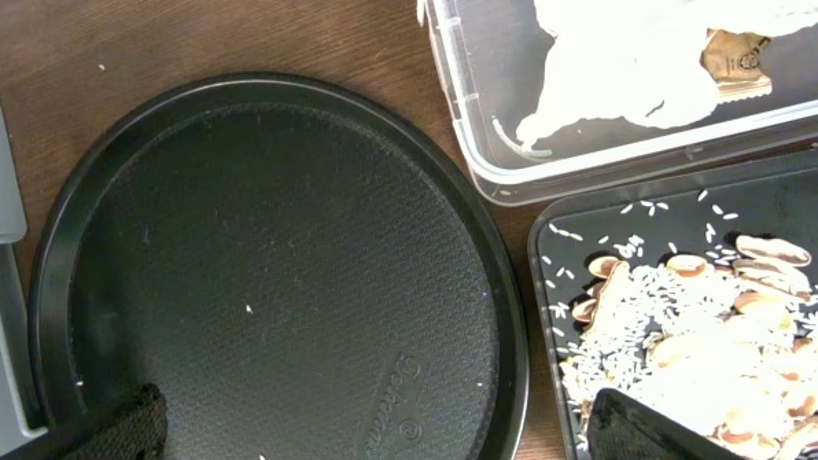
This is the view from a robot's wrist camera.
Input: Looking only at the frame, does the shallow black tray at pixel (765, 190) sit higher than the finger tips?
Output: yes
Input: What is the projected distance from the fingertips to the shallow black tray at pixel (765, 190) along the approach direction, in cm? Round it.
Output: 16 cm
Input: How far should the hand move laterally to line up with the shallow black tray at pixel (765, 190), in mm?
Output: right by 207 mm
